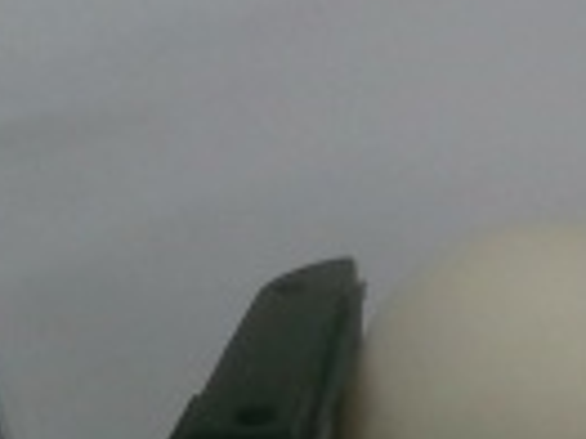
Between the white ball near (556, 432) and the point at (42, 217), the distance is 16.0 cm.
Taking depth into account, the point at (377, 141) and the point at (436, 55) are 3.2 cm apart.
Looking through the camera, the white ball near (556, 432) is about 6.5 cm away.
The straight-line distance between the point at (552, 302) and the point at (82, 253) is 15.0 cm.
The distance from the camera to the point at (377, 141) is 22.6 cm.
